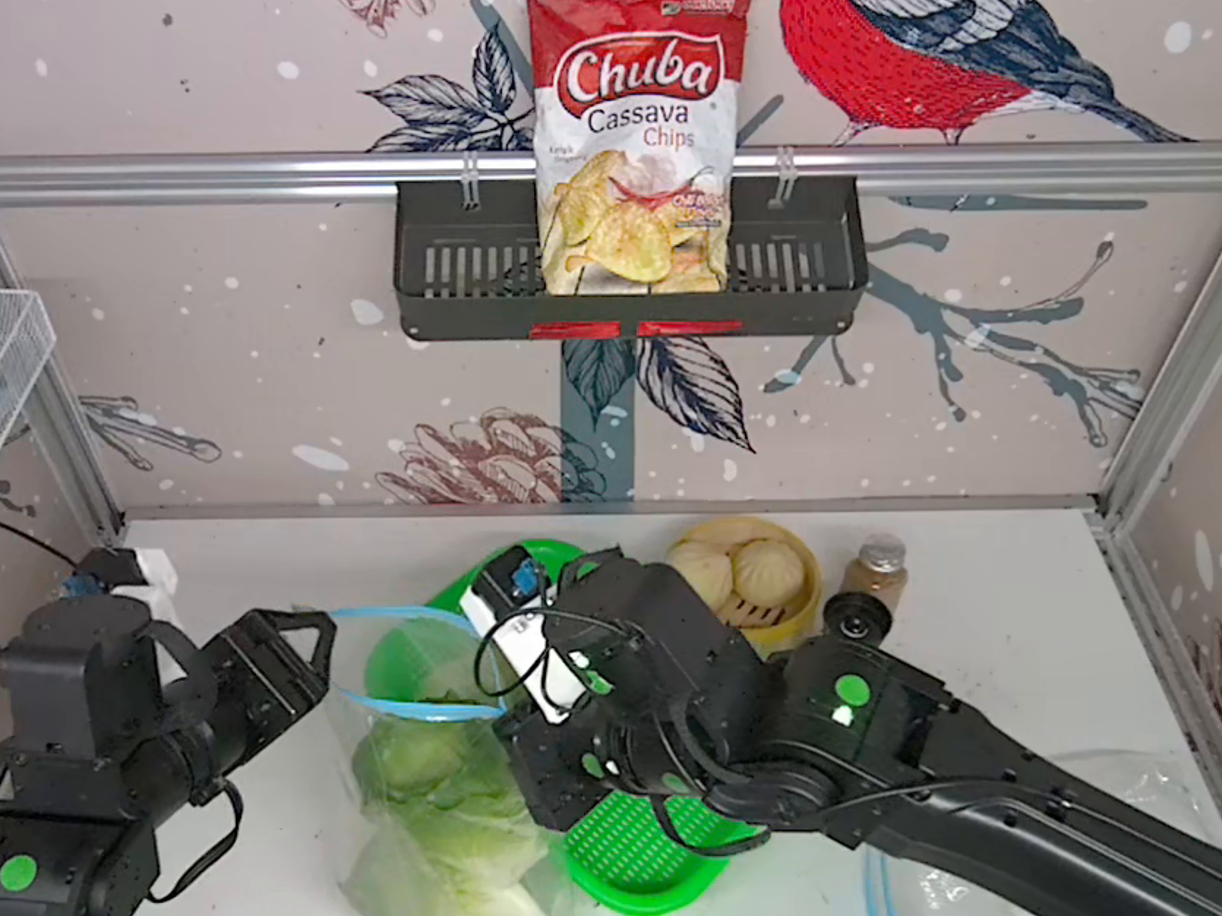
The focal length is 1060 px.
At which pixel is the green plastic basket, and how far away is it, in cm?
(631, 853), 95.4 cm
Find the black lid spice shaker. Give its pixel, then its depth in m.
(851, 616), 0.982 m
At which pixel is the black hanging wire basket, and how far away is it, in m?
(469, 255), 0.967 m
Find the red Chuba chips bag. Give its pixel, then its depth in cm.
(632, 84), 86.7 cm
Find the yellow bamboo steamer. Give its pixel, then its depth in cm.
(767, 625), 109.7 cm
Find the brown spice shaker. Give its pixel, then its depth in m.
(878, 568), 1.042 m
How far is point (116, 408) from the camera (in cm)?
117.9
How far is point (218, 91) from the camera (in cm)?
93.2
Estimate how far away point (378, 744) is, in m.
0.751
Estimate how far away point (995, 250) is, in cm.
106.8
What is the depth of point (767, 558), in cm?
109.3
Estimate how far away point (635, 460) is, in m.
1.248
